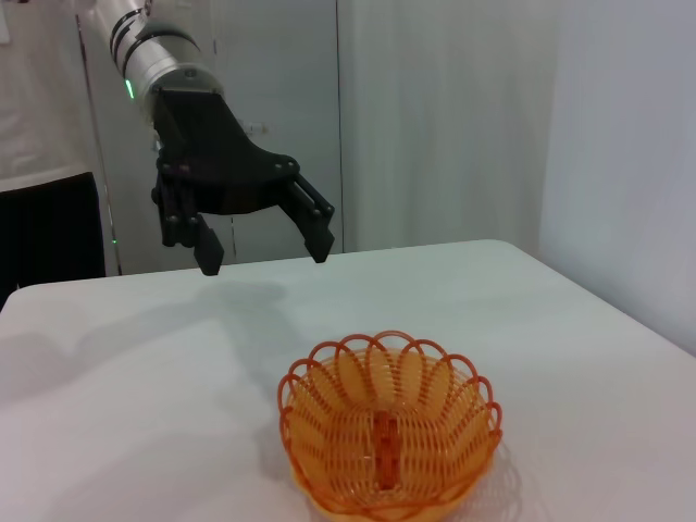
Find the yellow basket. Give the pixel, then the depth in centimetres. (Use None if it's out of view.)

(387, 435), 45.1cm

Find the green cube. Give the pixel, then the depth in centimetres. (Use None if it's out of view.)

None

